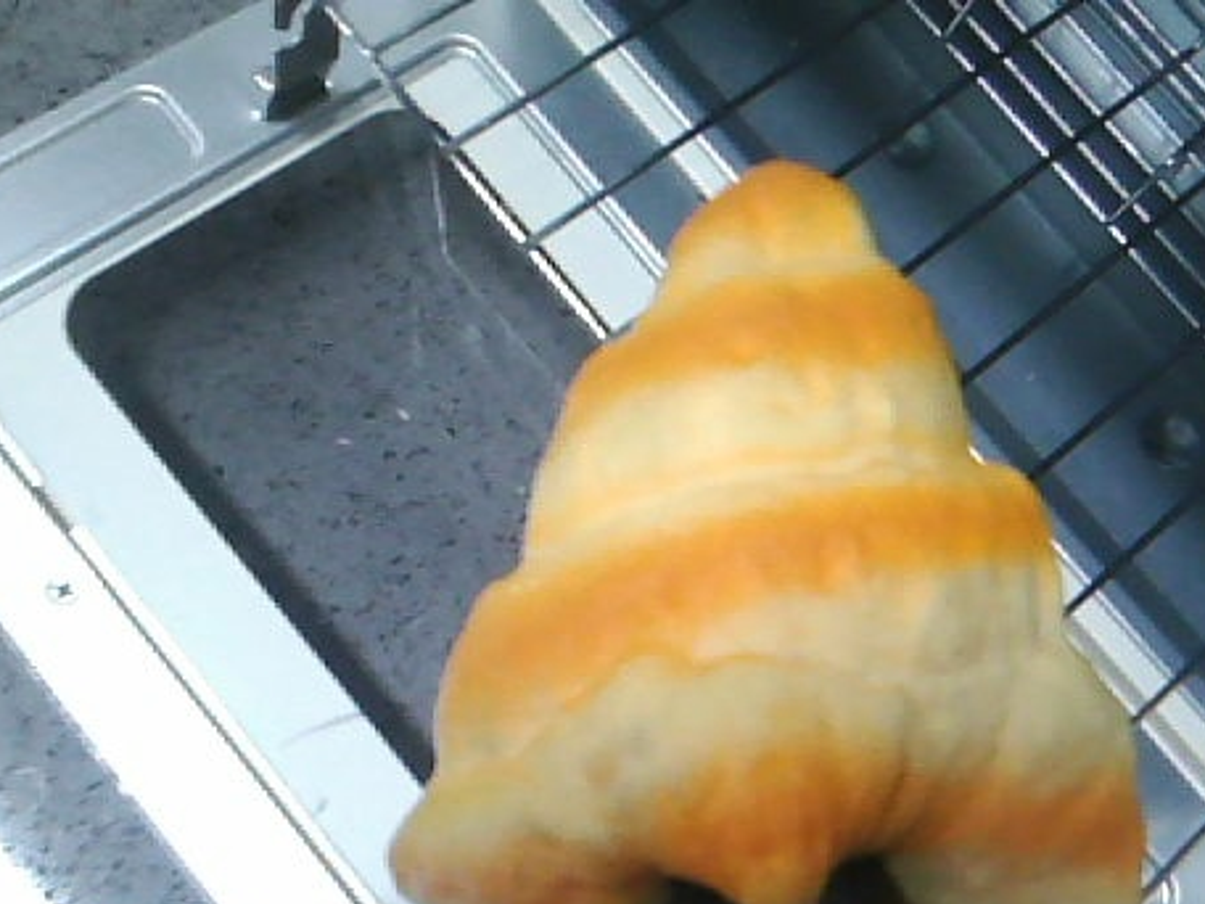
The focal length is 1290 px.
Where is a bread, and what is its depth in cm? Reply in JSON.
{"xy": [772, 654], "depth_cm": 11.2}
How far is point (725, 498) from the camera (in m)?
0.118
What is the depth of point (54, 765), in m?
0.268
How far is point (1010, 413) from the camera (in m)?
0.304
